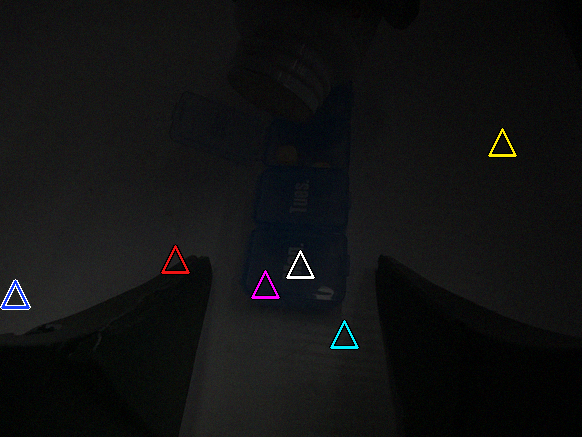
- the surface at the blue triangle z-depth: 161 millimetres
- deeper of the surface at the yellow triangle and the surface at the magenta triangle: The surface at the yellow triangle
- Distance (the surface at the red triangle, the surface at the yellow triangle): 171 millimetres
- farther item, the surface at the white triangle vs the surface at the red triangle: The surface at the red triangle
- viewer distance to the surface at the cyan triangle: 142 millimetres
